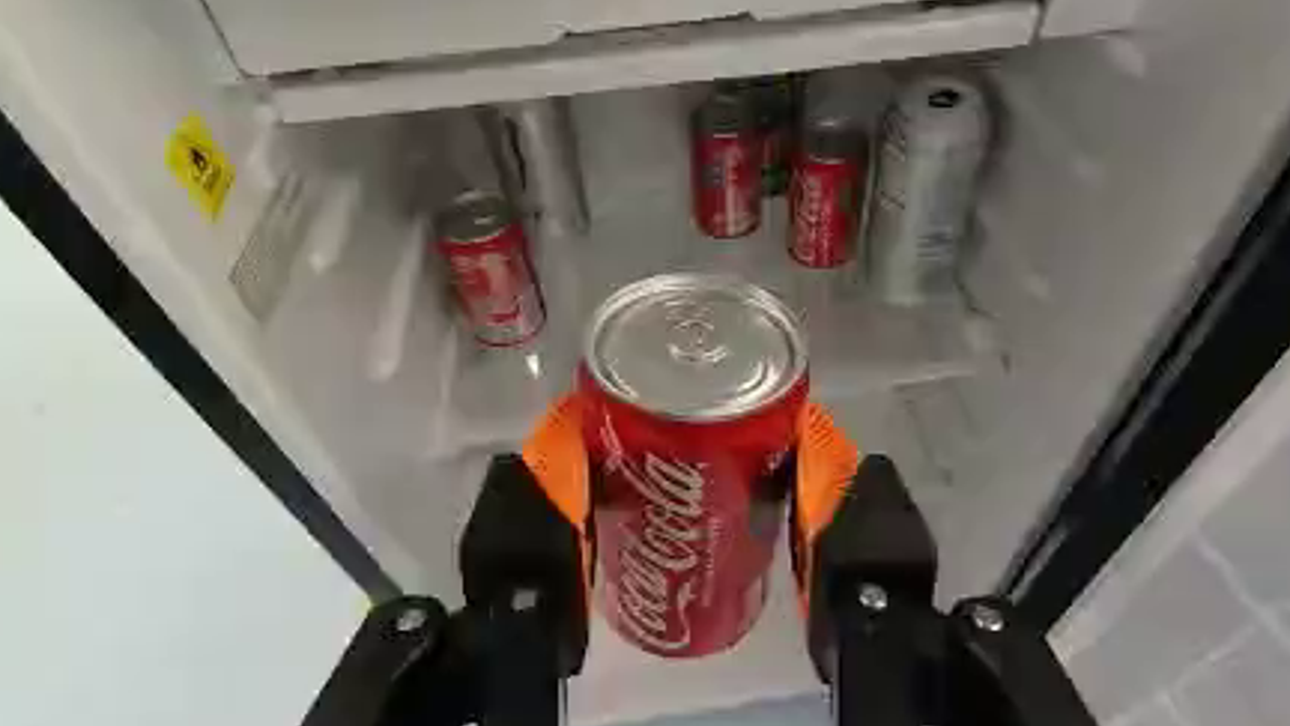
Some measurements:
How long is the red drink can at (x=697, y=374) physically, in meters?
Estimated 0.082 meters.
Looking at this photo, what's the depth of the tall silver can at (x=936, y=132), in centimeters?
42.8 centimeters.
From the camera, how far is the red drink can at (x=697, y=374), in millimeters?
128 millimeters or so.
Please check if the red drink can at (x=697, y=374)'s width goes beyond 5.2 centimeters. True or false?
false
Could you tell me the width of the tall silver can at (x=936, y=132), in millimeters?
Looks like 61 millimeters.
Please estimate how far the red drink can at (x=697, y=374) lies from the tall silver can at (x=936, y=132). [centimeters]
It's about 35.4 centimeters.
